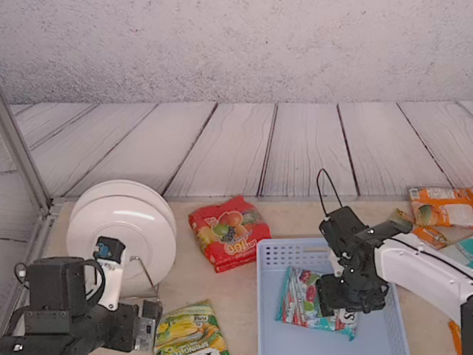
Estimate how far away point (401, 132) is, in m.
1.131
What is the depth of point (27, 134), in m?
1.137
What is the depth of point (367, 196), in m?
1.271
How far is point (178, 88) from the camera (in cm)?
105.1
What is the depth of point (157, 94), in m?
1.065
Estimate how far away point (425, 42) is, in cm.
98.2
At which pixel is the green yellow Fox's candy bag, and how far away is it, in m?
(192, 345), 0.971 m
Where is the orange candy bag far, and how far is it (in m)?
(432, 208), 1.189 m
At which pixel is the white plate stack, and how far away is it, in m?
(141, 215), 0.966 m
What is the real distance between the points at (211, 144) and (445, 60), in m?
0.497
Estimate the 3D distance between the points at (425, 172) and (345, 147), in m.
0.204
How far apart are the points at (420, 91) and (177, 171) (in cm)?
54.7
